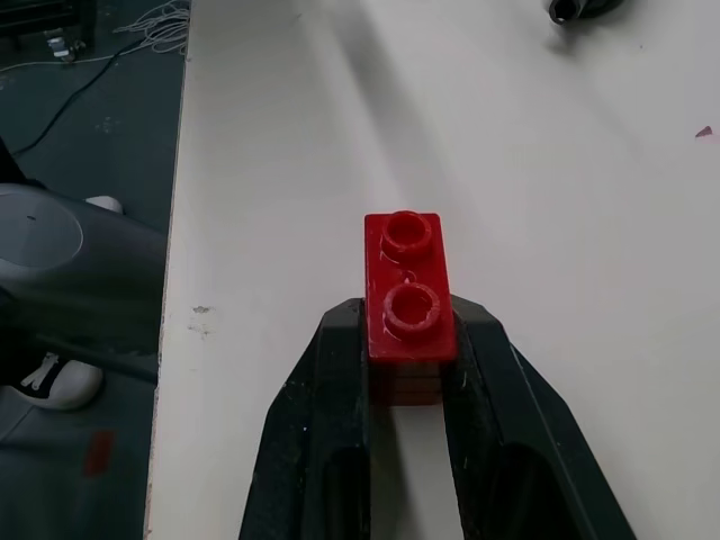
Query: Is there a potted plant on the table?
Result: No, there isn't.
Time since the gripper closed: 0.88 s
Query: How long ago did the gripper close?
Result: 0.88 seconds ago
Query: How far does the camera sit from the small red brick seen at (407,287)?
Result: Around 7.7 cm.
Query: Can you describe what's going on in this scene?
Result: A dark two-fingered gripper is holding a red toy brick with two round studs above a pale tabletop. To the left, beyond the table's edge, there is a dark floor with some loose cables and a black and white shoe. Part of a dark object is also visible at the top right of the table.
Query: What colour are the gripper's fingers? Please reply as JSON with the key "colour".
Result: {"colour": "black"}
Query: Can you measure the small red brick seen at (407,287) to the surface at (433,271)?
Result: ~0.9 cm
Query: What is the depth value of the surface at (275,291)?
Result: Its depth is about 11.6 cm.
